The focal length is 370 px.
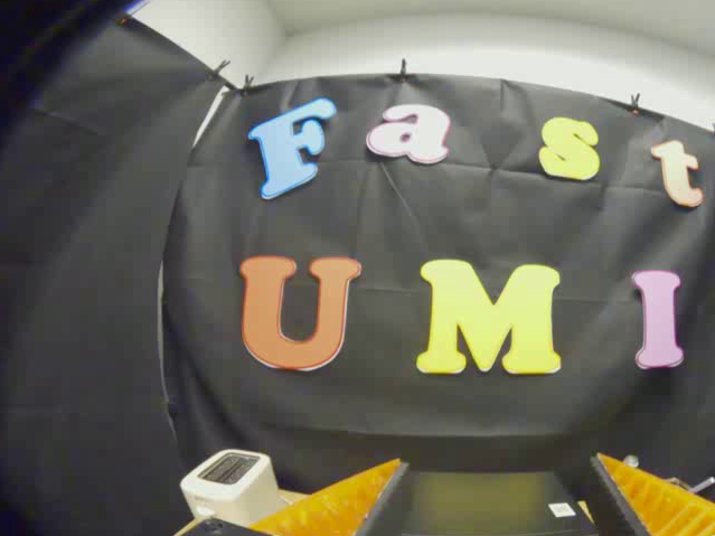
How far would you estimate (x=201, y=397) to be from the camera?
0.857 m

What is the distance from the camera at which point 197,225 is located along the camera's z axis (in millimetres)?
1005

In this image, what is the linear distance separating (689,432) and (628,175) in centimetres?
92.1

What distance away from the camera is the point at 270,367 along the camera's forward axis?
2.752 feet

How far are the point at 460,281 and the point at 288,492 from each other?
73.4 centimetres

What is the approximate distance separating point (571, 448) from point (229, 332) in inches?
35.14

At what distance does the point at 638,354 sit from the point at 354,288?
72.4cm

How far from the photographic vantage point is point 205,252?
0.974 meters

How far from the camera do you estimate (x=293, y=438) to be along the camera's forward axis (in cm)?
77.1

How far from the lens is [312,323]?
86.0cm

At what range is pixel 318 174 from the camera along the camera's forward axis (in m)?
1.018

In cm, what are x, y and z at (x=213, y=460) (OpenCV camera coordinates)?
(-32.7, 38.8, 59.2)

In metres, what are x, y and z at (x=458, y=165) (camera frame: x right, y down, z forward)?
(0.253, -0.332, 0.959)

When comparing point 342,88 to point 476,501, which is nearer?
point 476,501

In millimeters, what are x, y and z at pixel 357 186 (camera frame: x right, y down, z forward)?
(-13, -250, 980)

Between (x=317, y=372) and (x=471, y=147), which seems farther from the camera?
(x=471, y=147)

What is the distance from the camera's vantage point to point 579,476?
606 millimetres

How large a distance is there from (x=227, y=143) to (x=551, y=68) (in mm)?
1165

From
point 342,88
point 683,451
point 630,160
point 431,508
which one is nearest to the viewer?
point 431,508

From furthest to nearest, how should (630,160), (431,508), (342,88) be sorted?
(342,88), (630,160), (431,508)

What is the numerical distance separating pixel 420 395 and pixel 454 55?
4.306ft

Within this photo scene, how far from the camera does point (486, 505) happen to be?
37.8 centimetres
